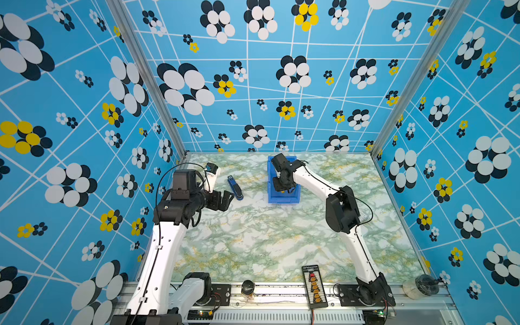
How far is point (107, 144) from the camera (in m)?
0.690
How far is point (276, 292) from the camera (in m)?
0.778
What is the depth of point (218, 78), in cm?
91.5
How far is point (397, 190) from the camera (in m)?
1.049
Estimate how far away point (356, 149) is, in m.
1.240
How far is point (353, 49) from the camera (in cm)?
82.4
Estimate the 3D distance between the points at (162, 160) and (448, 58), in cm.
132.9
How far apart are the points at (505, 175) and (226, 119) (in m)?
1.084
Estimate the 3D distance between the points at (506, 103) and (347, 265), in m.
0.725
